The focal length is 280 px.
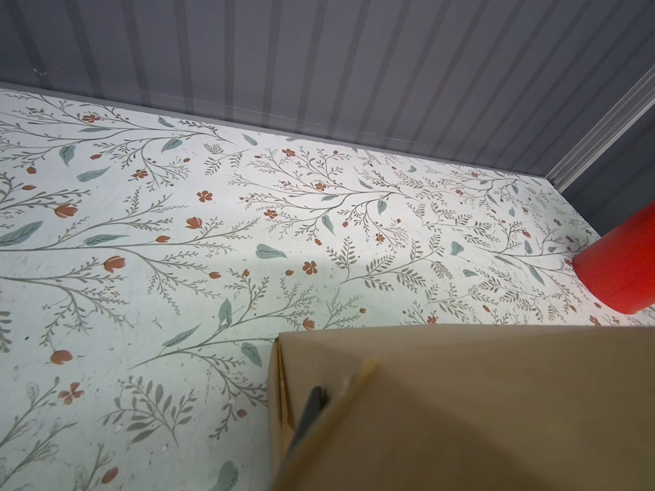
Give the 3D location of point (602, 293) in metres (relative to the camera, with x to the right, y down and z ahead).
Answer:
(0.408, 0.066, 0.391)

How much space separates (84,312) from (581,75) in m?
0.785

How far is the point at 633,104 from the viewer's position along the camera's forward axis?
0.534m

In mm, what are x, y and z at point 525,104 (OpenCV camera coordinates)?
(383, -254, 518)

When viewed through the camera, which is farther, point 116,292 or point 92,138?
point 92,138

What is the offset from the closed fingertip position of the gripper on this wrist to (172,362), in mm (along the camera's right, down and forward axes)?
(-118, 30, 116)

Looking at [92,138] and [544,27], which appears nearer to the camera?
[92,138]

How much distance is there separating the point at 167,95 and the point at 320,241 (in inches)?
12.50

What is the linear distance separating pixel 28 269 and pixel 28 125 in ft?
0.617

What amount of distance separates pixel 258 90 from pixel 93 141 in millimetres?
222

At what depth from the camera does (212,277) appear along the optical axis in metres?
0.260

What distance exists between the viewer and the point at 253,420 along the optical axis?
200 millimetres

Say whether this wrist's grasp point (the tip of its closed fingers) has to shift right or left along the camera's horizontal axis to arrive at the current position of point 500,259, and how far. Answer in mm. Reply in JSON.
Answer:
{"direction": "right", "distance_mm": 251}

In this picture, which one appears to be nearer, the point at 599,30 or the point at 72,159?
the point at 72,159

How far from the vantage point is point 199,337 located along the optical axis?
226 millimetres

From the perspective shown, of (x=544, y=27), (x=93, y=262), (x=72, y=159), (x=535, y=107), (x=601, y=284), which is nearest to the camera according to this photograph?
(x=93, y=262)

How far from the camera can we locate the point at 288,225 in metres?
0.324

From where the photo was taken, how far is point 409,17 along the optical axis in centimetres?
38.6

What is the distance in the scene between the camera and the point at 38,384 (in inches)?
7.23

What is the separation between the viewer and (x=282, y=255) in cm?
29.5

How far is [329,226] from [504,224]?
0.315 meters

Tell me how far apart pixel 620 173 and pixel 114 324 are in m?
0.882

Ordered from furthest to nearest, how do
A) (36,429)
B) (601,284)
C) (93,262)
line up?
(601,284)
(93,262)
(36,429)

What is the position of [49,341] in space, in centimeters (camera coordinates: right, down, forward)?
(-19.2, 6.2, 19.9)

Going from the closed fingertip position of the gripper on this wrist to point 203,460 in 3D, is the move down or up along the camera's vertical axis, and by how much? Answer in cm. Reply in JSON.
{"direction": "down", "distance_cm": 7.8}

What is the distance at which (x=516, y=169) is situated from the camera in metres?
0.646

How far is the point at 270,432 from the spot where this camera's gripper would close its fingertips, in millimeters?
130
